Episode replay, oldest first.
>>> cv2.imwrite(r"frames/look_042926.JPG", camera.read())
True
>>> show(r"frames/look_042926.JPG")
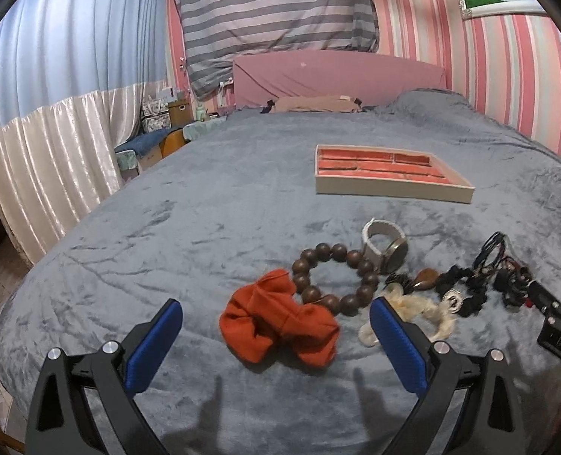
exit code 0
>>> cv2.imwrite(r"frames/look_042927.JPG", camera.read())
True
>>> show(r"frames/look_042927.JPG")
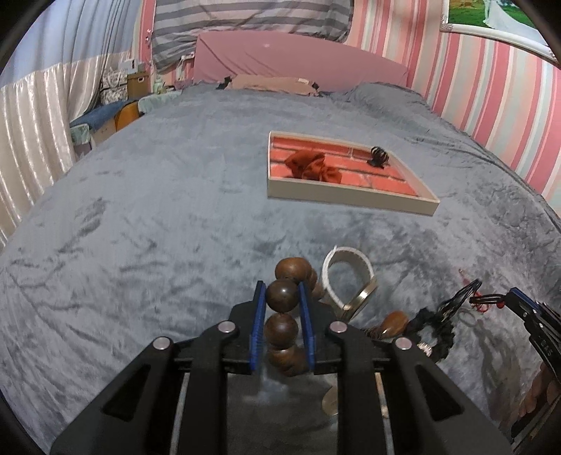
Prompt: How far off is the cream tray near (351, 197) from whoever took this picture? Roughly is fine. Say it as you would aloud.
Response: Thirty-two centimetres.

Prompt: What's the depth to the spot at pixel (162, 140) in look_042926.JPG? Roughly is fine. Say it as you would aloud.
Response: One hundred seventy-one centimetres.

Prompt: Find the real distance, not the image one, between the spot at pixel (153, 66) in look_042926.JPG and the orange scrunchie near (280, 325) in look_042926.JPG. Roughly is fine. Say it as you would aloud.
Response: Two hundred fifty-eight centimetres.

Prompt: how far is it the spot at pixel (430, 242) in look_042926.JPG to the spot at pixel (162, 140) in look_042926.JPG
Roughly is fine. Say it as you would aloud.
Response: Two hundred four centimetres.

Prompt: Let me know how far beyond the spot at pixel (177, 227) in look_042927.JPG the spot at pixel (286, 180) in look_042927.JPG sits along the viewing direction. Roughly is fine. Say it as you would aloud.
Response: Five centimetres.

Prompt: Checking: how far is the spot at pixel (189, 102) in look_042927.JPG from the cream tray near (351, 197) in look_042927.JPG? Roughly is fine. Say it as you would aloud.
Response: Ninety-five centimetres.

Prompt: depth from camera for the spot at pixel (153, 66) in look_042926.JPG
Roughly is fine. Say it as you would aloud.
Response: One hundred sixty-four centimetres.

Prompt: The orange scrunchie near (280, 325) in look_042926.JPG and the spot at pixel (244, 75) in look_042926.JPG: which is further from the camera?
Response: The spot at pixel (244, 75) in look_042926.JPG.

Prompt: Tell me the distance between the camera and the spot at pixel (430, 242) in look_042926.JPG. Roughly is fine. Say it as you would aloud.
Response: Twenty-seven centimetres.

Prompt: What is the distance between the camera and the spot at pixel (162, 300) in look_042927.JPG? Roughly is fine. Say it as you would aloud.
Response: Eighteen centimetres.

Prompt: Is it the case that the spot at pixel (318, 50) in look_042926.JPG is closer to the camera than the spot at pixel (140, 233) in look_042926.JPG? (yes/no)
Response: No.

